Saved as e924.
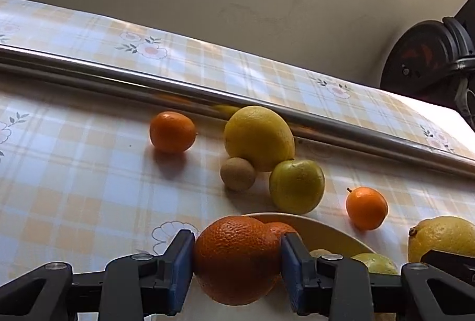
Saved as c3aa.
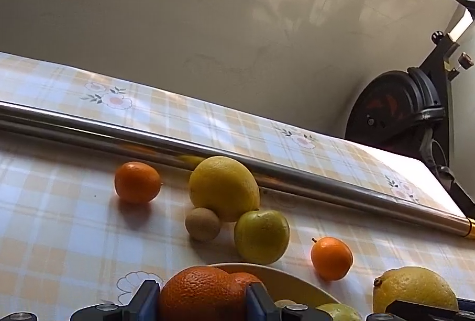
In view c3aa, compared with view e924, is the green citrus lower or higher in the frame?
lower
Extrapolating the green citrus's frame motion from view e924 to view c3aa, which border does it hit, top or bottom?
bottom
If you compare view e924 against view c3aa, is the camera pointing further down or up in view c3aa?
up
